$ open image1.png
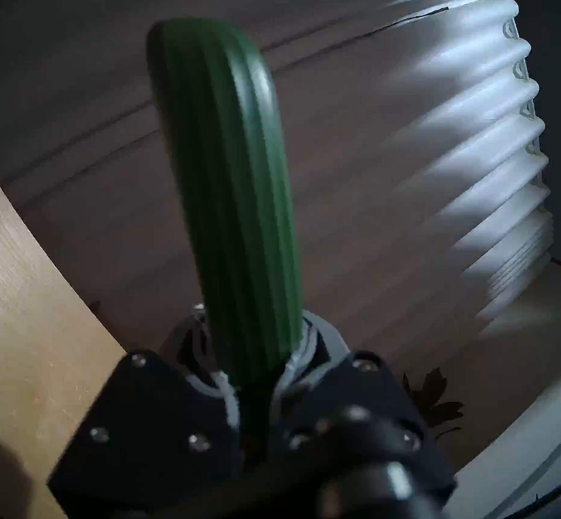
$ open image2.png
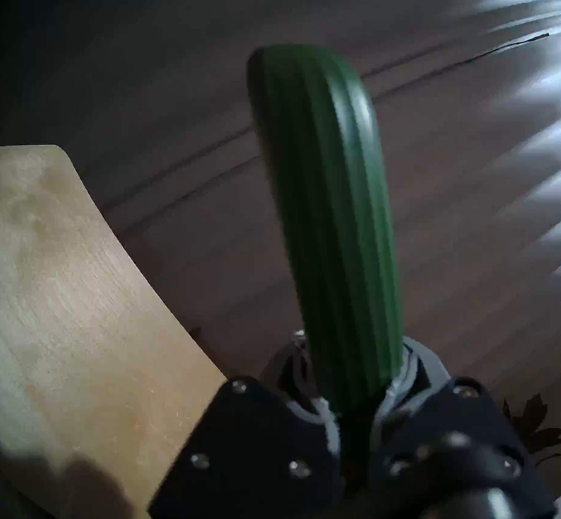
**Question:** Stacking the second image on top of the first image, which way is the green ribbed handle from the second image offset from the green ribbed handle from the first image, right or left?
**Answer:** Right.

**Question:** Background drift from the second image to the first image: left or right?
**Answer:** Left.

